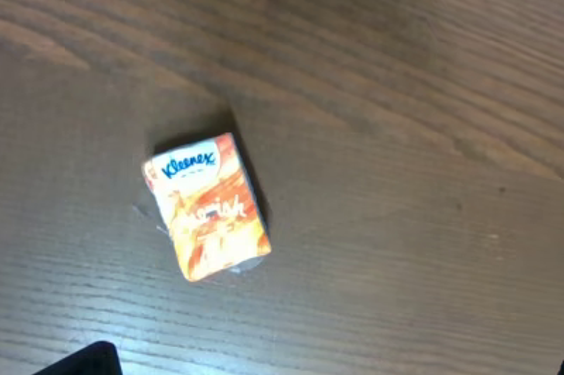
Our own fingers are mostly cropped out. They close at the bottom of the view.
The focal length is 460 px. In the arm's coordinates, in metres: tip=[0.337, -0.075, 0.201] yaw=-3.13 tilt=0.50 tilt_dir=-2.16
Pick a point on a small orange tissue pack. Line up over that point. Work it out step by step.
Small orange tissue pack: at (196, 176)
Spot straight below the gripper: (246, 251)
Error right in the image ≈ -0.028 m
Error up in the image ≈ 0.042 m
Image right, in the arm's axes = (cos(yaw), sin(yaw)) = (cos(-3.13), sin(-3.13)) = (-1.000, -0.012)
Image up, in the arm's axes = (-sin(yaw), cos(yaw)) = (0.012, -1.000)
Move = error right × image right + error up × image up = -0.028 × (-1.000, -0.012) + 0.042 × (0.012, -1.000) = (0.029, -0.042) m
Target = tip + move = (0.337, -0.075) + (0.029, -0.042) = (0.366, -0.117) m
Distance to move = √(0.029² + (-0.042)²) = 0.051 m
Already lined up (within 0.02 m)? 0.051 ≥ 0.02, so no
